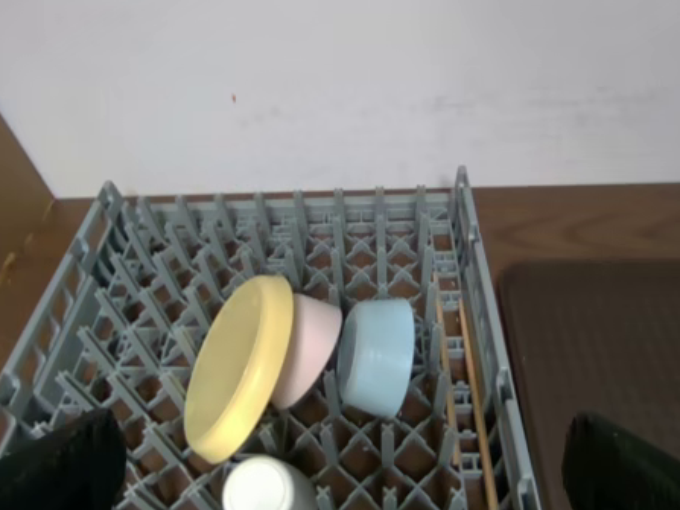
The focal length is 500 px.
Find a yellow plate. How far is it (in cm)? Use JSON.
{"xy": [247, 341], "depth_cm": 43.3}
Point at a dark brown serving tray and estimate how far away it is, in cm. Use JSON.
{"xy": [648, 341], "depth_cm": 55.5}
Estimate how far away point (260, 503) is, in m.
0.380
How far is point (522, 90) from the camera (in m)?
0.639
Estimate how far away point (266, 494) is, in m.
0.384
